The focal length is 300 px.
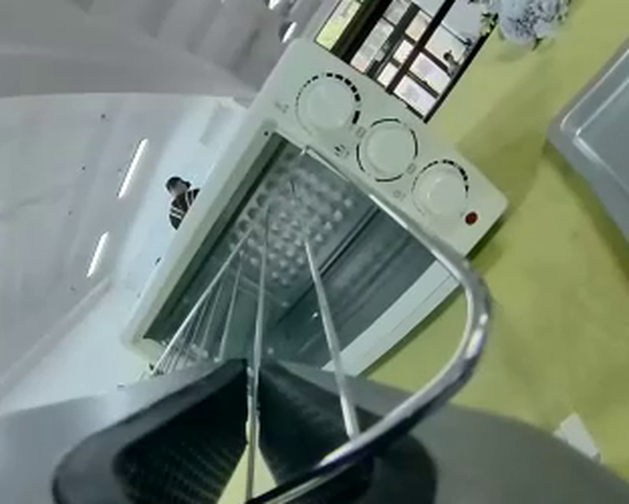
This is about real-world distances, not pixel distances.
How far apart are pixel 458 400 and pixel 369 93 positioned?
26.5cm

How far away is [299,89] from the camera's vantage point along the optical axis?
0.229 meters

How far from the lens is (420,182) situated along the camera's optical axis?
0.268 m

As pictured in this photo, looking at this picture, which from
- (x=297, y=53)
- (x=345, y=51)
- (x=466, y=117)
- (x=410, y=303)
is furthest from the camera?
(x=345, y=51)

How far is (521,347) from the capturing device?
0.739 feet

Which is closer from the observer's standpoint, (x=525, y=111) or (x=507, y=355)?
(x=507, y=355)

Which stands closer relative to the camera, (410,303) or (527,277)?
(527,277)

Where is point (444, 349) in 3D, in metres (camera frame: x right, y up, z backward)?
(0.126, -0.094, -0.291)

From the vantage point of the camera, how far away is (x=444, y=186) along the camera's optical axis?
0.855 feet

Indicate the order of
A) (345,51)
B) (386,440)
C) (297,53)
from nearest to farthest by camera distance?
1. (386,440)
2. (297,53)
3. (345,51)

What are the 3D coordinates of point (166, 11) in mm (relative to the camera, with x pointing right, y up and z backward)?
(-1747, 3031, -2806)

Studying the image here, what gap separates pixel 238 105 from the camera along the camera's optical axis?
4.669 m

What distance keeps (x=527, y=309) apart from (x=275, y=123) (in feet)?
0.863

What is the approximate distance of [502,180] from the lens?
1.109ft

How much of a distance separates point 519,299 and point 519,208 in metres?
0.103

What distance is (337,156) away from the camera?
25.6 centimetres

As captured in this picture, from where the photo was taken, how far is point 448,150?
25.8 cm

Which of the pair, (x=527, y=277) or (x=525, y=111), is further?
(x=525, y=111)

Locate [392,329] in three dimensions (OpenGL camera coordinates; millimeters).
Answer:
(83, -82, -325)

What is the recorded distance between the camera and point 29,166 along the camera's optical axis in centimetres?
248.3

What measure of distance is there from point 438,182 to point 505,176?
5.69 inches

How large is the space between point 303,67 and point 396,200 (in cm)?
14.1

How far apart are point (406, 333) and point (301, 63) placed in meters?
0.271
